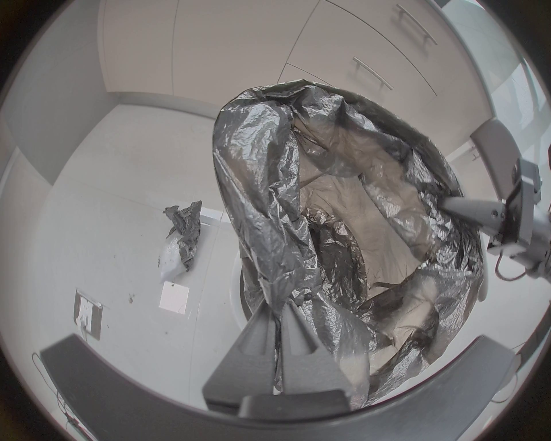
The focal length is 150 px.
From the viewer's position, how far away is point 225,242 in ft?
1.36

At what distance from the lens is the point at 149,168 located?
0.39 meters

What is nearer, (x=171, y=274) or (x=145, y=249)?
(x=171, y=274)

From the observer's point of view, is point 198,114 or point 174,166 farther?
point 198,114

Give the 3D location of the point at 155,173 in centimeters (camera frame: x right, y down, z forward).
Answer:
(-39.6, -15.8, 39.6)

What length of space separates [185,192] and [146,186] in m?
0.14

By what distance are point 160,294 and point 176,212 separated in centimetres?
22.4

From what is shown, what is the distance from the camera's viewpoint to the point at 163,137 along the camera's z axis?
17.45 inches

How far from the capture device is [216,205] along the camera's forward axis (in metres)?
0.44

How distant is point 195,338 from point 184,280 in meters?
0.16

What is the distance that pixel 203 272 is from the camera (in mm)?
364

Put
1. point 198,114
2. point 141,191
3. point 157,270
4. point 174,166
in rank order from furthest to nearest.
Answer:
point 198,114 → point 174,166 → point 141,191 → point 157,270

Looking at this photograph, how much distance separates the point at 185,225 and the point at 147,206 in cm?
20.1

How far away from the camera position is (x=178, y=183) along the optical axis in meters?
0.42

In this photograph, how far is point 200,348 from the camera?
28.8cm

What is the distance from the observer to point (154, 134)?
43.3 cm

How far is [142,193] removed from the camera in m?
0.36

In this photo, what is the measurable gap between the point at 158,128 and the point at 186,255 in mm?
546

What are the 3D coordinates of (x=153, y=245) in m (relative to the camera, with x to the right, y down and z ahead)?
(-0.336, 0.066, 0.336)

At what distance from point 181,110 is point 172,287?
0.72 m

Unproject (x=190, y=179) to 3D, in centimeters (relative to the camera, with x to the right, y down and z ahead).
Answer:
(-27.7, -13.4, 43.5)

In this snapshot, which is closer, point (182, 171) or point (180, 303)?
point (180, 303)

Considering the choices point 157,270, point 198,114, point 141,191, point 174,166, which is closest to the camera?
point 157,270
